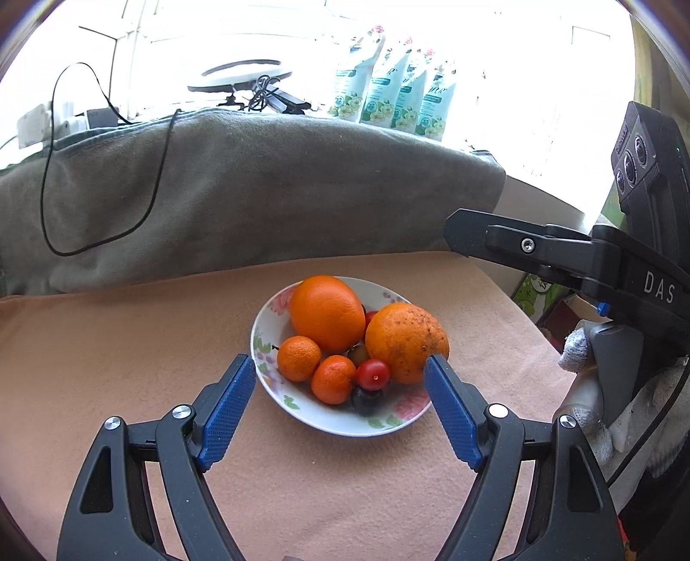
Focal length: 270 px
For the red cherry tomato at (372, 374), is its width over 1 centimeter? yes
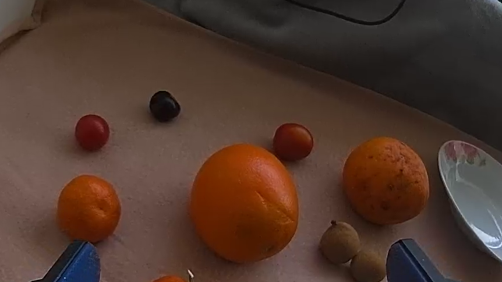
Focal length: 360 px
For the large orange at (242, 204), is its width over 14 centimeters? no
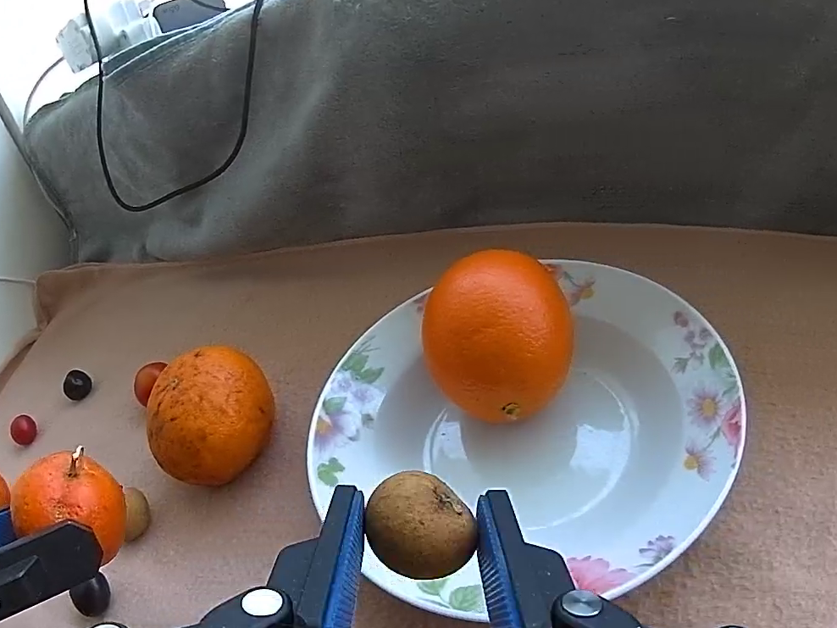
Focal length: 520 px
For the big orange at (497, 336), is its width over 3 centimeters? yes
